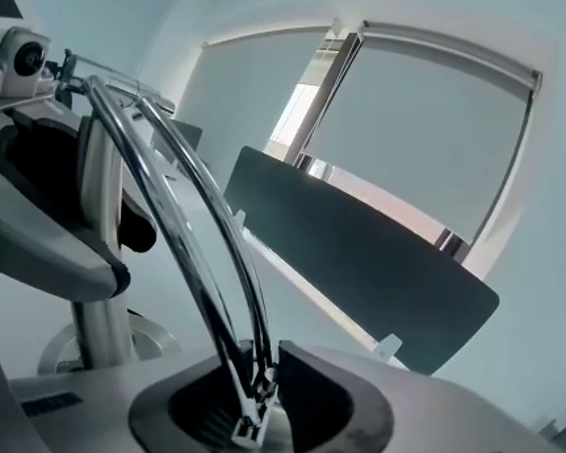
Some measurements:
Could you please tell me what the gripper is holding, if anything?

Nothing that can be seen

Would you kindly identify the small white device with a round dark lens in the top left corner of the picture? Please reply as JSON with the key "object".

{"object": "camera"}

How far away does point (411, 194) sit from the point where this was shot? Reply in plain English.

The camera is 607mm from point (411, 194).

How much greater is the camera distance to point (248, 187) than to point (346, 326)? Reply in plain English.

About 219mm further away.

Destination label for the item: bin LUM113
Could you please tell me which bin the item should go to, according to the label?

Bin LUM113

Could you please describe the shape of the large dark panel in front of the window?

Rectangular with rounded corners

Estimate how far point (221, 124) lies from the post at (103, 335) in the physical scene. Reply in plain English.

Roughly 1231mm.

